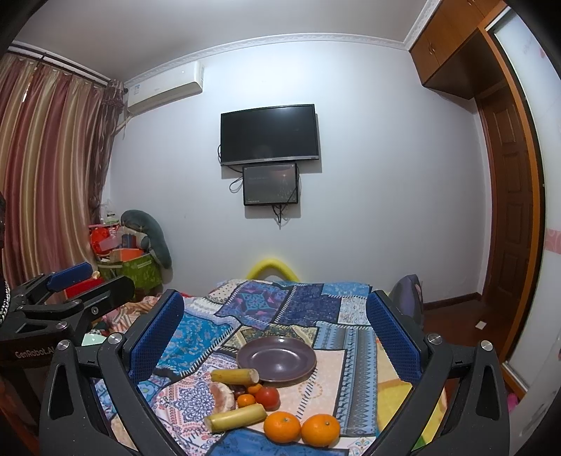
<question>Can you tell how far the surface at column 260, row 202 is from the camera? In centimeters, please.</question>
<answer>151.7</answer>
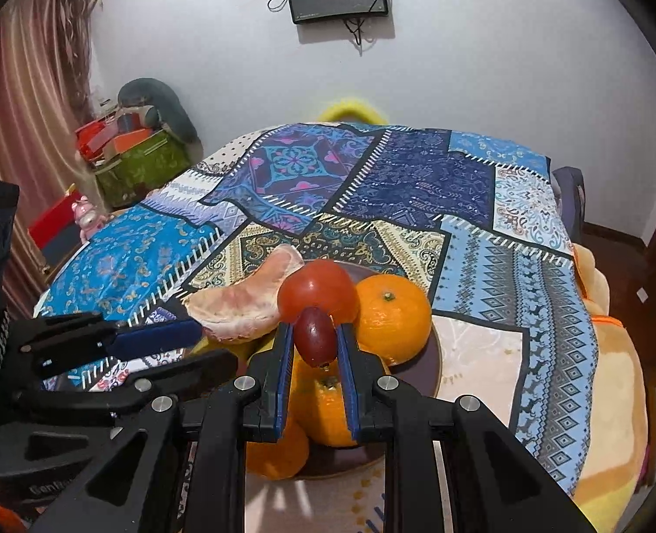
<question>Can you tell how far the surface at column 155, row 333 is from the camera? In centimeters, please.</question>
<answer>11.9</answer>
